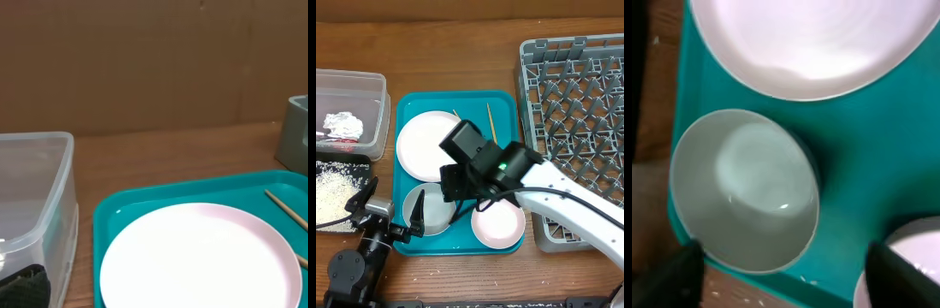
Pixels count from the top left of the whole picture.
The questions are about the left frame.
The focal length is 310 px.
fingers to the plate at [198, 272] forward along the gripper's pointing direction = 16.1cm
